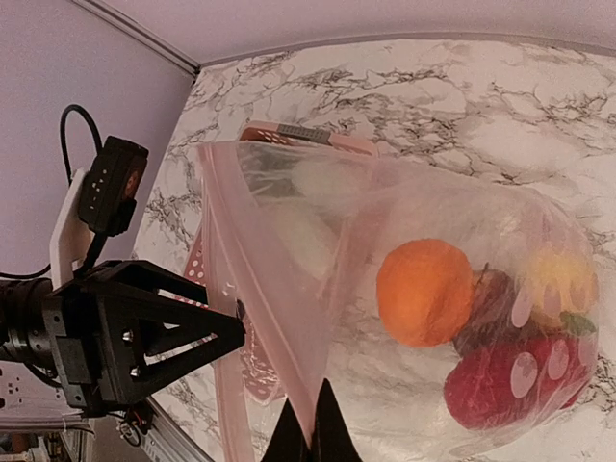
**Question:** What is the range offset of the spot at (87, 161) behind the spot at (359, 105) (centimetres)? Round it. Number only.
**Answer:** 20

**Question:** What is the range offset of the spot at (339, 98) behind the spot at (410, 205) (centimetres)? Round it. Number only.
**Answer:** 11

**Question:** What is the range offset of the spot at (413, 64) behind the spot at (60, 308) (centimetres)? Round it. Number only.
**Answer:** 27

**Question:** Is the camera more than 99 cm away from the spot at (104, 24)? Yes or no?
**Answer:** no

